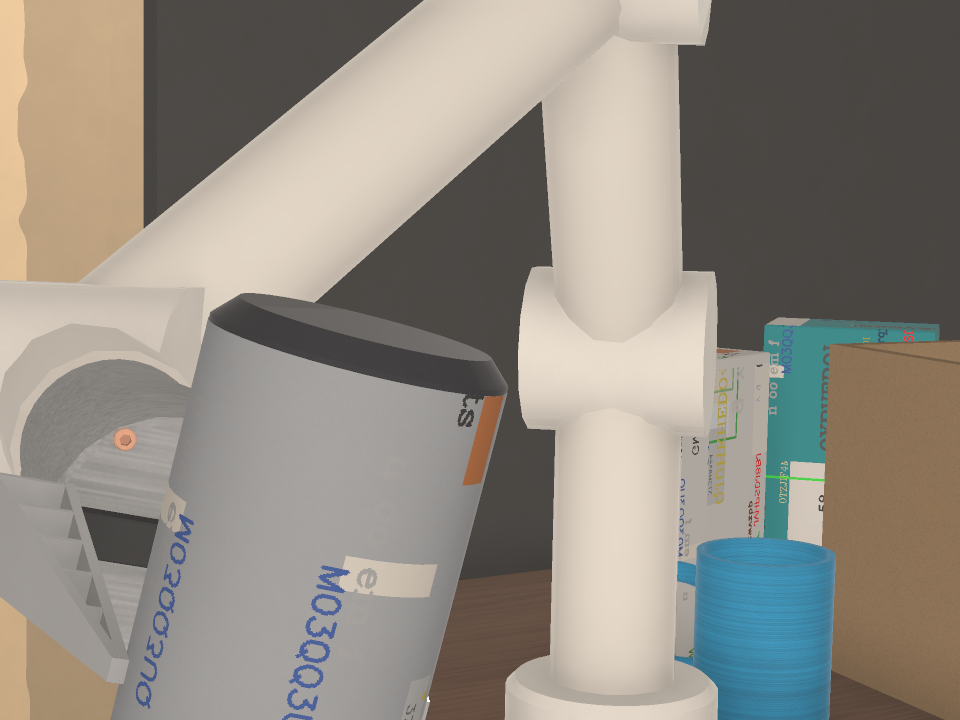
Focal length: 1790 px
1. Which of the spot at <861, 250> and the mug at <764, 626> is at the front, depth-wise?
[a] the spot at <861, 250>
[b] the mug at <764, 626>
b
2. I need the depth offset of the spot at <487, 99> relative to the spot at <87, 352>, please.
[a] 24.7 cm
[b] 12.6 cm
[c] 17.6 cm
b
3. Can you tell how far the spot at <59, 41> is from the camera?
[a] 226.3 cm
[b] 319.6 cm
b
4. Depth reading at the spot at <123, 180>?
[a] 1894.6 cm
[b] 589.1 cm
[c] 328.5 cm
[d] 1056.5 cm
c
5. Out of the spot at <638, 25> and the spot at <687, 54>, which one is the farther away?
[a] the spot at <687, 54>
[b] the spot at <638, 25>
a
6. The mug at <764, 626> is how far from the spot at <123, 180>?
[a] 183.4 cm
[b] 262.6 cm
b
